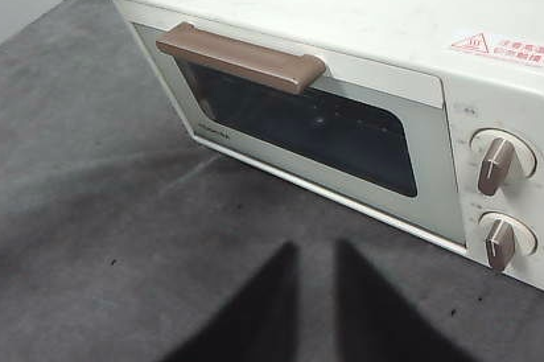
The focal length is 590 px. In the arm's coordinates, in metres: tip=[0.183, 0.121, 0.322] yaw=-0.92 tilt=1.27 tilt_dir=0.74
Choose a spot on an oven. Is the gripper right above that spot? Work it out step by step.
Oven: pixel (409, 54)
Going straight down, the gripper lands: below the image
Error right in the image ≈ 0.028 m
Error up in the image ≈ 0.197 m
Image right, in the arm's axes = (cos(yaw), sin(yaw)) = (cos(-0.92), sin(-0.92)) = (0.606, -0.796)
Image up, in the arm's axes = (-sin(yaw), cos(yaw)) = (0.796, 0.606)
Move = error right × image right + error up × image up = 0.028 × (0.606, -0.796) + 0.197 × (0.796, 0.606) = (0.174, 0.097) m
Target = tip + move = (0.183, 0.121) + (0.174, 0.097) = (0.357, 0.218) m
Length of the move = √(0.174² + 0.097²) = 0.199 m
Lined up (within 0.02 m)? 0.199 ≥ 0.02, so no
